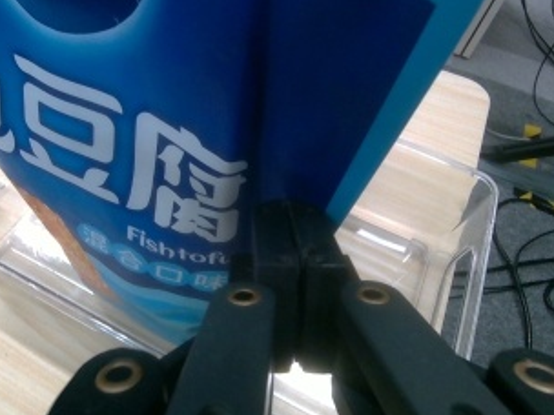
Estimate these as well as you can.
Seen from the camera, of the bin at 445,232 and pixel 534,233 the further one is pixel 534,233.
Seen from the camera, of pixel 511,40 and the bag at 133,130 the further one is pixel 511,40.
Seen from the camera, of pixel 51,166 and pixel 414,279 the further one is pixel 414,279.
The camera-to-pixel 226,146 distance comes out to 4.0 in.
